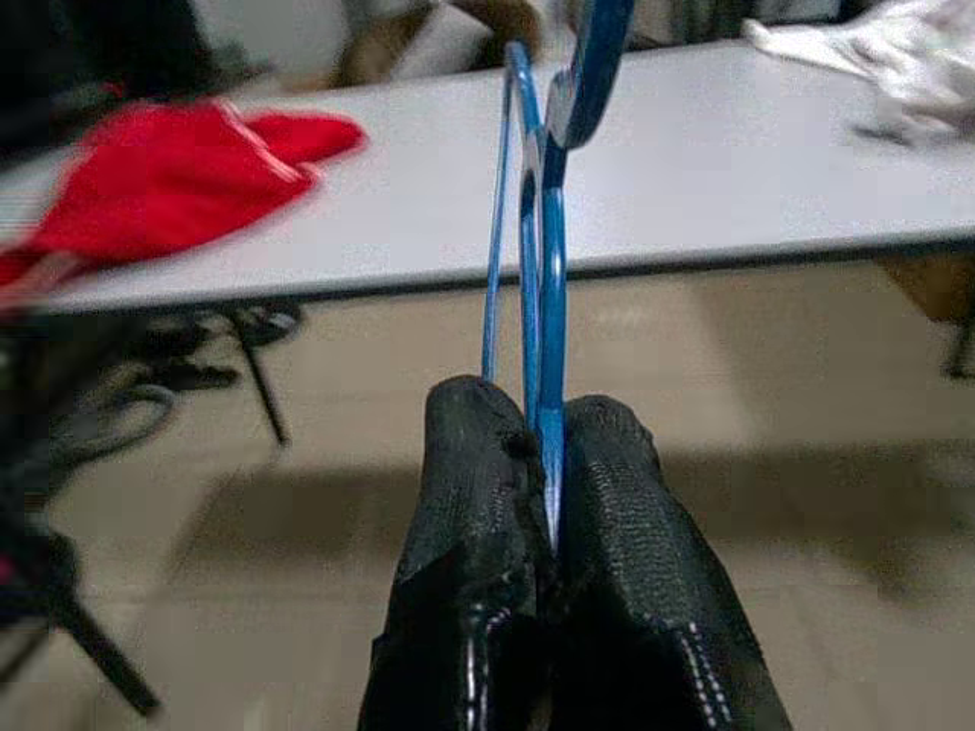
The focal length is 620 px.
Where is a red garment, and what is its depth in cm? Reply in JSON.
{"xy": [166, 177], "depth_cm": 48.5}
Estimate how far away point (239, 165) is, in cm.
50.2
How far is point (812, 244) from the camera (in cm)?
34.9
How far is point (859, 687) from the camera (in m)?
0.78
